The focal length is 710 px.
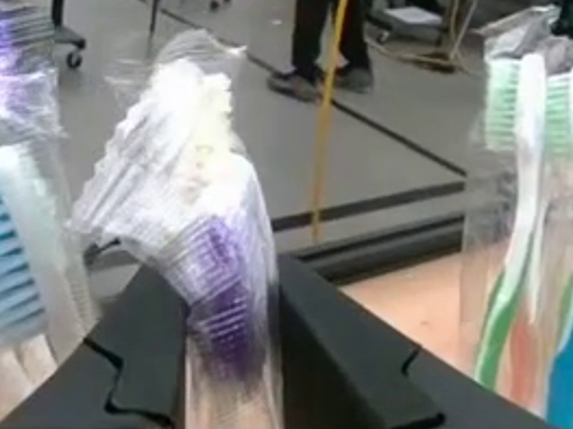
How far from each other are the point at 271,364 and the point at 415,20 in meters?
4.740

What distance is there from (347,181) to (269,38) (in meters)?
1.814

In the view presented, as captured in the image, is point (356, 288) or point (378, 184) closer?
point (356, 288)

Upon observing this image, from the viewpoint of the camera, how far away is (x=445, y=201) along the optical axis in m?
2.707

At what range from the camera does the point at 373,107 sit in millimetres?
3482

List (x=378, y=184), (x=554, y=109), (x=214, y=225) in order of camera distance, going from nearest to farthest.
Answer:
(x=214, y=225), (x=554, y=109), (x=378, y=184)

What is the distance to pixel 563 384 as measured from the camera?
218 mm

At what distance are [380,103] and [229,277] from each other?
138.51 inches

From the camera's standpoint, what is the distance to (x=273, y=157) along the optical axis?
8.957 feet

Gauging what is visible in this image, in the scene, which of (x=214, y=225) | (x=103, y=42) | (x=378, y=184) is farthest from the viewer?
(x=103, y=42)

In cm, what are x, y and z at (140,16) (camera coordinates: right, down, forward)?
(-86.4, -117.5, 404.3)

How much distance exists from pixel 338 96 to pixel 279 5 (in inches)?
68.28

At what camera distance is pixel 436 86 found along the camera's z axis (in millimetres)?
3986

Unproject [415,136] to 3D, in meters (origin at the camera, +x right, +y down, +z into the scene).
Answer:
(0.554, -0.353, 3.256)

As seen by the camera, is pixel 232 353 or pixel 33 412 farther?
pixel 232 353

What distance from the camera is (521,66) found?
0.746 feet

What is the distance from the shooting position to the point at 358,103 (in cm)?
347.2

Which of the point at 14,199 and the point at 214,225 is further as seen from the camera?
the point at 14,199

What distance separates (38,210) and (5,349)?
0.025 m

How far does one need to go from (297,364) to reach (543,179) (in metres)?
0.158

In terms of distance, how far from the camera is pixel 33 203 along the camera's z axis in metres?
0.115

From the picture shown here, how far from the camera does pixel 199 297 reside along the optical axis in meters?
0.090

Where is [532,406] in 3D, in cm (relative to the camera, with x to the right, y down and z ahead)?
(7.2, 5.7, 23.1)
